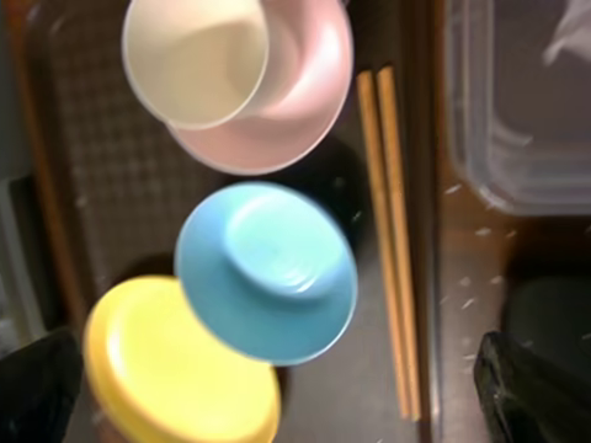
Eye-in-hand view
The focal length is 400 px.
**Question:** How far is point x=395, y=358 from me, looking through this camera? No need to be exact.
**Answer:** Approximately 11 inches

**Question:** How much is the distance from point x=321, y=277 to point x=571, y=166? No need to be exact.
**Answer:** Approximately 6 inches

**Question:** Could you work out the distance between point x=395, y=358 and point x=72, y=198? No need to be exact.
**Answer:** Approximately 12 inches

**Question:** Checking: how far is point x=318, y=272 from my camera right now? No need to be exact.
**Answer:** Approximately 11 inches

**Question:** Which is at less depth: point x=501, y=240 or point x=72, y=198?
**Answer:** Point x=501, y=240

